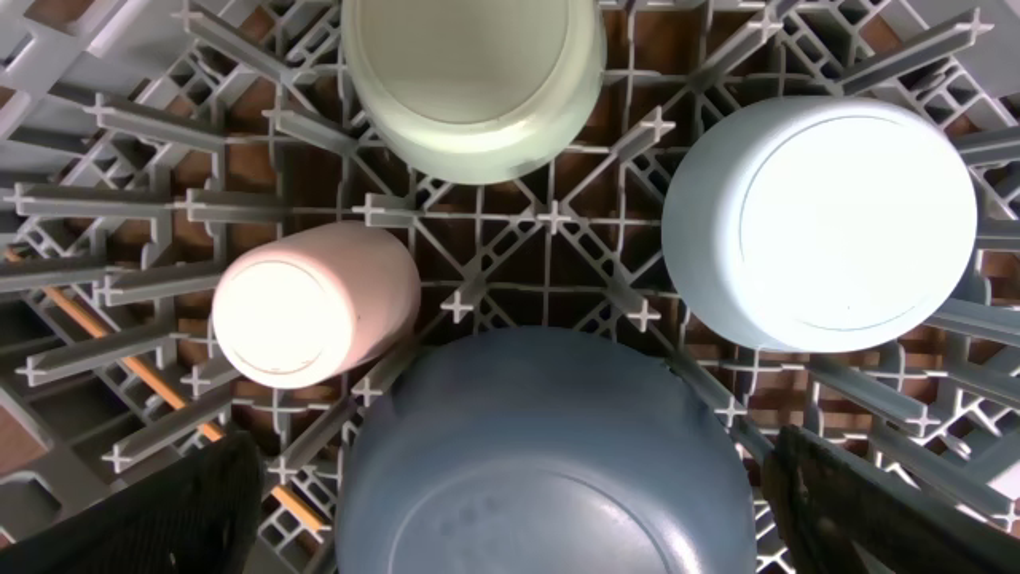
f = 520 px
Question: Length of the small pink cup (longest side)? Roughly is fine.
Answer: 10 cm

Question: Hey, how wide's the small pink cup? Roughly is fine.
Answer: 6 cm

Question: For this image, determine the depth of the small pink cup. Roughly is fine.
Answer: 19 cm

